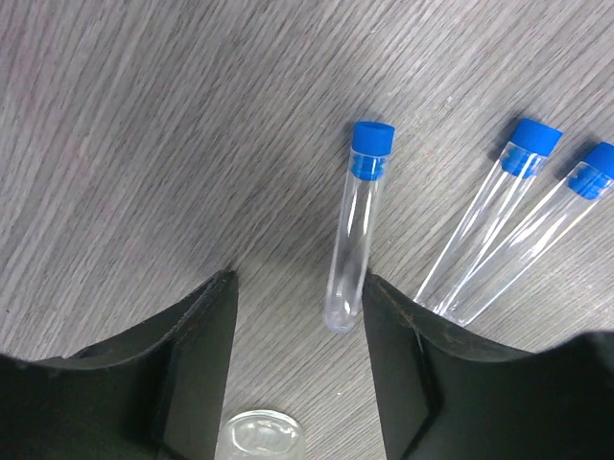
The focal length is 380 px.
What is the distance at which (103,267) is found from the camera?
5.89 inches

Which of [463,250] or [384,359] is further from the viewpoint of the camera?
[463,250]

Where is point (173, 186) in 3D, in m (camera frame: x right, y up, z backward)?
(-0.048, 0.016, -0.134)

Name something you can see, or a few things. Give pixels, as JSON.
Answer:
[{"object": "small clear beaker", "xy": [260, 436]}]

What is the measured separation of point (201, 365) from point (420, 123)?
0.325ft

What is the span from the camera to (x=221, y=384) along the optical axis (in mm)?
118

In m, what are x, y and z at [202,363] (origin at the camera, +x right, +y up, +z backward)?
(-0.027, -0.034, -0.097)

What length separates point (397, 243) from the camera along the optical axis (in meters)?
0.14

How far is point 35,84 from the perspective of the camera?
0.385ft

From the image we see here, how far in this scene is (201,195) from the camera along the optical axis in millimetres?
135

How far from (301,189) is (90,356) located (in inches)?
3.38

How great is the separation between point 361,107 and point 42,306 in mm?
153

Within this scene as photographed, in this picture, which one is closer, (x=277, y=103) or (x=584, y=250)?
(x=277, y=103)

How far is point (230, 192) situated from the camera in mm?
135

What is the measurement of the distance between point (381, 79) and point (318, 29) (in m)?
0.02

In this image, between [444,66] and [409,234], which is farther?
[409,234]

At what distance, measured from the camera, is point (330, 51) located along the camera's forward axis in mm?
113

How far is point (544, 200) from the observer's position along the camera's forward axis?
13.6 cm
